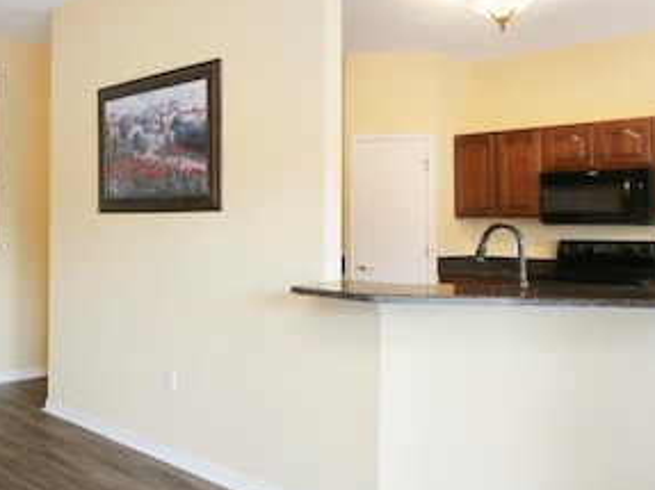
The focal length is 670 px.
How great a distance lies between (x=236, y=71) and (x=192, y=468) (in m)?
2.01

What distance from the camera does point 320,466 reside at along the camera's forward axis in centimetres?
294

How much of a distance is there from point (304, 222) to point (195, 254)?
730 mm

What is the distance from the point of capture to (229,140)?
3230 mm

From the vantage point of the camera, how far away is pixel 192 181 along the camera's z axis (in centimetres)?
340

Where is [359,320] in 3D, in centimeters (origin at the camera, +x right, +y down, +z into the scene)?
(10, 31, 284)

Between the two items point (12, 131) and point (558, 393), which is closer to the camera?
point (558, 393)

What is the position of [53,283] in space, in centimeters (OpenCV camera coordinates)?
(-184, 26, 422)

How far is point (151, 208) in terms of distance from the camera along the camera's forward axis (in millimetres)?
3592

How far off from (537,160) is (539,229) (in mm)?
596

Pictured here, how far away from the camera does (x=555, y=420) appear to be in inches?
113

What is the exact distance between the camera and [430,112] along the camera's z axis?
6.04m

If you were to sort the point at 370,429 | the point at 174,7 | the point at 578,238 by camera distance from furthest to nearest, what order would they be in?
the point at 578,238 > the point at 174,7 > the point at 370,429

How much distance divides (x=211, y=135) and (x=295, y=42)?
0.64m

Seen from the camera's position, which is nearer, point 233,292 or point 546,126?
point 233,292

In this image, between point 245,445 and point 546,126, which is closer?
point 245,445

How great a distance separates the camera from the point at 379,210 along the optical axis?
19.8 feet

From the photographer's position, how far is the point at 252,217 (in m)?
3.16

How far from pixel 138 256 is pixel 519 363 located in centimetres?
202

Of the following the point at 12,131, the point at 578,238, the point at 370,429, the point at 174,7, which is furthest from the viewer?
the point at 578,238

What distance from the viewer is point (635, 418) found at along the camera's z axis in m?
2.89

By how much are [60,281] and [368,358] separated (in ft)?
7.74

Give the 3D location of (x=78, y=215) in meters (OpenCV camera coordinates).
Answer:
(-1.60, -0.19, 4.07)
